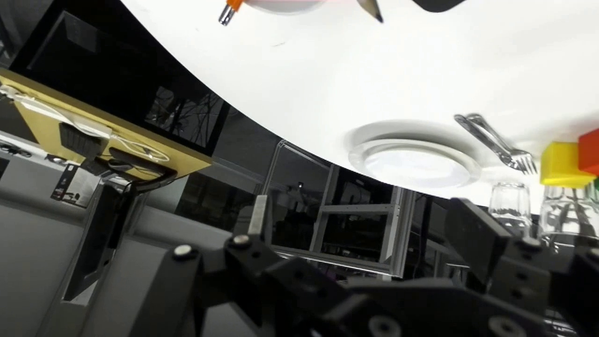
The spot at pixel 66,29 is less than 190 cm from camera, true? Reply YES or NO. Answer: YES
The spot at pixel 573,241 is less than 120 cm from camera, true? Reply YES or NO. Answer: YES
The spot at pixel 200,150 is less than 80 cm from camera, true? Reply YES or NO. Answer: NO
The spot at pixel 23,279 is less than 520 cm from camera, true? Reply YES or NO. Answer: YES
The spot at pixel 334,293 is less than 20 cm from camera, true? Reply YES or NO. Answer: YES
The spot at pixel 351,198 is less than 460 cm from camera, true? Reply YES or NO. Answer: YES
